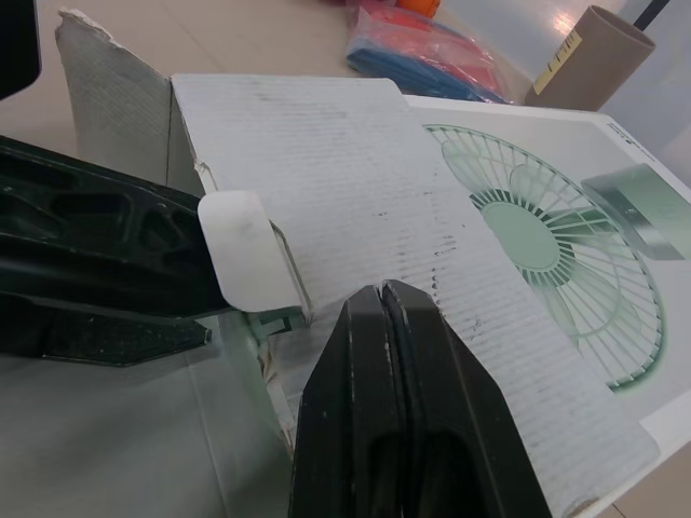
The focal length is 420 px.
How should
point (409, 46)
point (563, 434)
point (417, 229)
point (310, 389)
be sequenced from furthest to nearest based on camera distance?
point (409, 46) → point (417, 229) → point (563, 434) → point (310, 389)

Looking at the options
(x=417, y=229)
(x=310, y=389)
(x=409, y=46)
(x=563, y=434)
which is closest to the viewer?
(x=310, y=389)

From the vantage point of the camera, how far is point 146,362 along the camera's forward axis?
0.502ft

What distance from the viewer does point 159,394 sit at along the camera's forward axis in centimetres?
14.9

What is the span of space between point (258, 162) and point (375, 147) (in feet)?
0.13

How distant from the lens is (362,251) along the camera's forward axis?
0.11 m

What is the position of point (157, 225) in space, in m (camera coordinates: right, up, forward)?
(-0.040, 0.008, 0.089)

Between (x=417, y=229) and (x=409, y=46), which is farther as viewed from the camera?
(x=409, y=46)

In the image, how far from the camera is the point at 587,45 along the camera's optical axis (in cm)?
42.7

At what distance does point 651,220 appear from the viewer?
6.83 inches

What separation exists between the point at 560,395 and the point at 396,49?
1.183ft

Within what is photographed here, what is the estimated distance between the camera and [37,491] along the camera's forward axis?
122 millimetres

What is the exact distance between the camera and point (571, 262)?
136 millimetres

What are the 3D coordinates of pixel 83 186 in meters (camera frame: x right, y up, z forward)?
(-0.051, 0.014, 0.081)

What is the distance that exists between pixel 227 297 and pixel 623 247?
14.2 cm

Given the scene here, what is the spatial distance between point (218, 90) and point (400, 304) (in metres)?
0.09

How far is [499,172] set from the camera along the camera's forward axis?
15.7 cm

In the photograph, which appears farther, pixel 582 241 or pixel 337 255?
pixel 582 241

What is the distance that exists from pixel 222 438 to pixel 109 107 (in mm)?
118

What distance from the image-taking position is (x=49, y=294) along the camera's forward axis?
0.07 m

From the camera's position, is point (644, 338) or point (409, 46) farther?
point (409, 46)

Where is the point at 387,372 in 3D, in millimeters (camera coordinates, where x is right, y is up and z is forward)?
(6, -17, 66)

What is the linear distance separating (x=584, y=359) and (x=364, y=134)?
9.4cm
